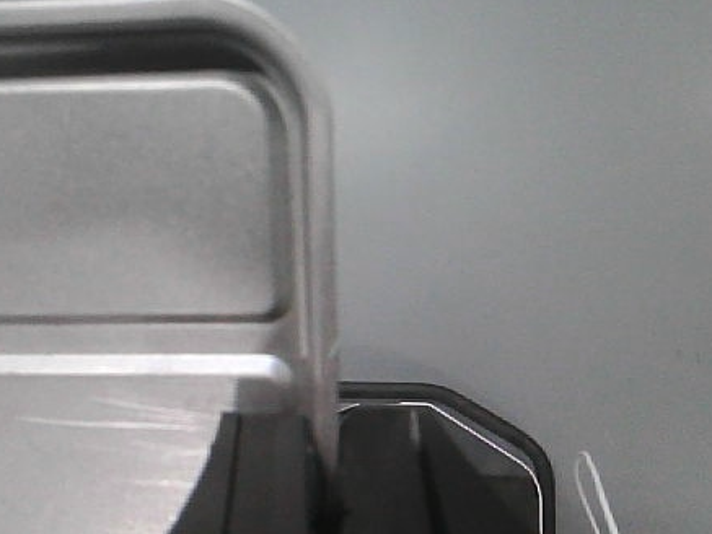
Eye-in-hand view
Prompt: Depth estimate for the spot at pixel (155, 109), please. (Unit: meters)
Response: 0.123 meters

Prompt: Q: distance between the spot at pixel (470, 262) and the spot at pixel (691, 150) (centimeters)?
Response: 27.5 centimeters

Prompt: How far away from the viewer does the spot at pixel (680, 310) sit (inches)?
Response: 36.2 inches

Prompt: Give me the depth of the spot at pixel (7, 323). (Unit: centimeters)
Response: 14.1 centimeters

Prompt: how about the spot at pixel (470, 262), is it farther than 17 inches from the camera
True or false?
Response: true

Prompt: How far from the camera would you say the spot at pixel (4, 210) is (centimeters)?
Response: 13.1 centimeters

